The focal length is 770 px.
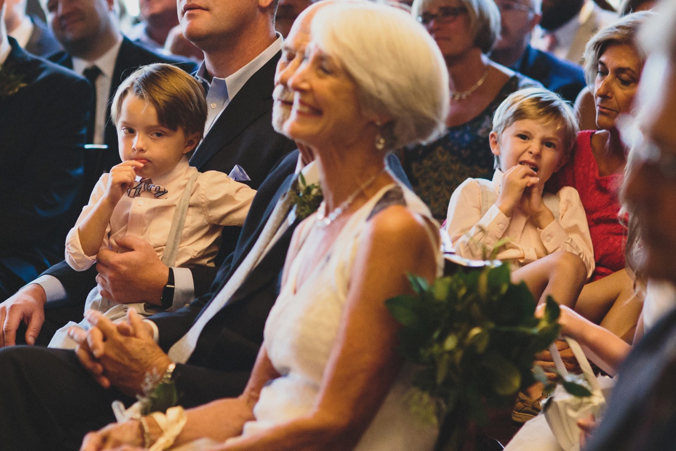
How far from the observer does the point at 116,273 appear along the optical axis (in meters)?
2.63

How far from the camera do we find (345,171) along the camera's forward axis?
73.8 inches

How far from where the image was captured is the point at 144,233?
280 centimetres

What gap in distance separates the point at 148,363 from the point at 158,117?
936 mm

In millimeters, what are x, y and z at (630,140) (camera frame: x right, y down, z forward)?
(955, -277, 2508)

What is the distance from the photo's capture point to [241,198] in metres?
2.71

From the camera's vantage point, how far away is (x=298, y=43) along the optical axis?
6.75ft

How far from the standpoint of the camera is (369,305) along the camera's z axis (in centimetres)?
161

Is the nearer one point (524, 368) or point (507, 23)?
point (524, 368)

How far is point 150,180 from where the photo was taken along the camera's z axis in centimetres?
284

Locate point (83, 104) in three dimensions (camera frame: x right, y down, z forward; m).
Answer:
(-1.33, -0.63, 4.00)

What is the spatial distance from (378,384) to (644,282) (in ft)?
3.54

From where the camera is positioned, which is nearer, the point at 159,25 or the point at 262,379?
the point at 262,379

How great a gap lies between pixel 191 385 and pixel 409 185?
0.85m

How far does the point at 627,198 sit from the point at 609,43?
191 centimetres

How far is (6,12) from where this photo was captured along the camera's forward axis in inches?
241

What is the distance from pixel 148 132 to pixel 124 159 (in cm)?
14

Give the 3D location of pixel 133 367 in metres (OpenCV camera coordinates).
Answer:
(-0.58, 0.40, 2.18)

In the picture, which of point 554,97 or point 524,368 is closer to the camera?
point 524,368

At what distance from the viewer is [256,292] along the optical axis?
2221 mm

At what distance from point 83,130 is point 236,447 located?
276 cm

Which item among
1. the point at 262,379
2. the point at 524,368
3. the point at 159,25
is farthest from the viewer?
the point at 159,25

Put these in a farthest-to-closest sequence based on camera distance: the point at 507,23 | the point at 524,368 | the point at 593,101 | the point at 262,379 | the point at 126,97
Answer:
the point at 507,23 → the point at 593,101 → the point at 126,97 → the point at 262,379 → the point at 524,368
